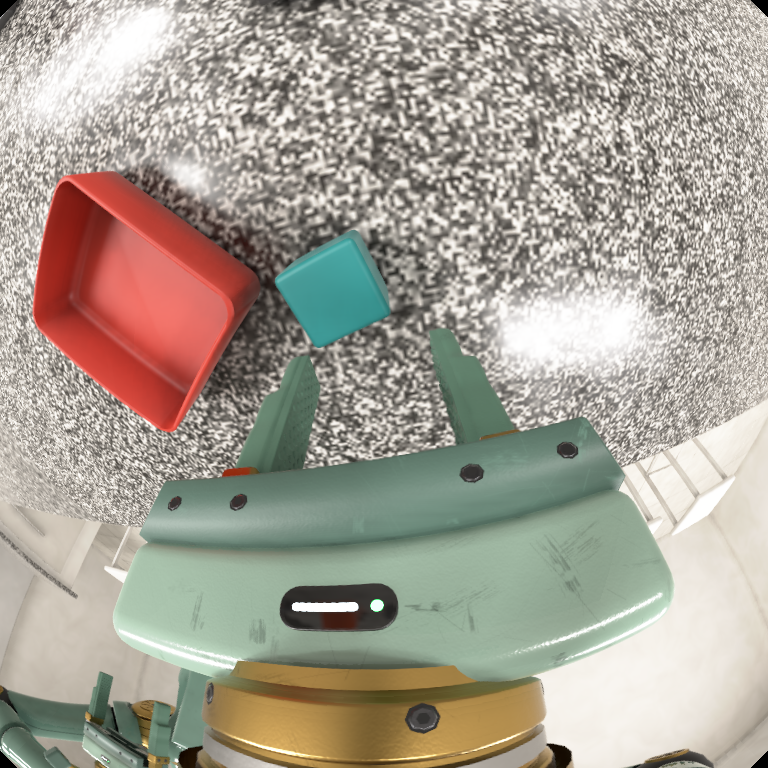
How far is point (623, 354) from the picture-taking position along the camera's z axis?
0.20 m

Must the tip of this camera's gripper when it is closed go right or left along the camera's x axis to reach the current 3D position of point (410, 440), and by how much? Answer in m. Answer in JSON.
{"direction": "right", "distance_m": 0.025}

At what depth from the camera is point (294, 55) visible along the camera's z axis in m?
0.10

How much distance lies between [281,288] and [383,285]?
0.168 feet

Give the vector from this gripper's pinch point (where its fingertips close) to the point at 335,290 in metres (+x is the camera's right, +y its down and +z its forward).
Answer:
(-0.015, -0.029, -0.020)

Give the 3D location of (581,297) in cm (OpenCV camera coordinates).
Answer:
(12.8, -5.6, 17.4)

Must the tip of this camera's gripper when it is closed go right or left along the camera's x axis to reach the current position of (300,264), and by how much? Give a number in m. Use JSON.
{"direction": "left", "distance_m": 0.030}

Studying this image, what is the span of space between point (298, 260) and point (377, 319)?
0.05m

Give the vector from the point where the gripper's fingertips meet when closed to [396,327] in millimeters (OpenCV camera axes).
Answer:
(13, -22, 33)

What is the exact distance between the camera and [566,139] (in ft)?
0.40

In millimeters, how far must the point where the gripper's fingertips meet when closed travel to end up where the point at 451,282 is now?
66

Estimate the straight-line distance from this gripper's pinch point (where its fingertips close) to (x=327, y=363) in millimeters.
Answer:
54

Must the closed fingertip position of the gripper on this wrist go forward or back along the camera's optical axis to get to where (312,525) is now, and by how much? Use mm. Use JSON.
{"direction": "back", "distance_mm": 97}

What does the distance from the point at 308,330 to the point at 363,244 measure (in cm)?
5.1

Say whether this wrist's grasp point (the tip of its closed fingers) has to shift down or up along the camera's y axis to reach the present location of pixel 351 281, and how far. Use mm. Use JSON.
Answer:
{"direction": "up", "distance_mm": 32}

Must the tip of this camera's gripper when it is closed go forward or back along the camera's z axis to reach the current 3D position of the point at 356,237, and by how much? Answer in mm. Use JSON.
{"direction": "back", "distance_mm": 19}

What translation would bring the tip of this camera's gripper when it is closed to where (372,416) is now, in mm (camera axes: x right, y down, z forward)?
(-2, 34, 70)

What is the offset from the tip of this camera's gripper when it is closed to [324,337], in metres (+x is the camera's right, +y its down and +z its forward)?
(-0.022, -0.010, -0.008)

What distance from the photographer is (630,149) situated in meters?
0.12

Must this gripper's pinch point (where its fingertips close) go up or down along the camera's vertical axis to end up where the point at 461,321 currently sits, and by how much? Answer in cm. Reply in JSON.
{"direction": "up", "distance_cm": 2.6}
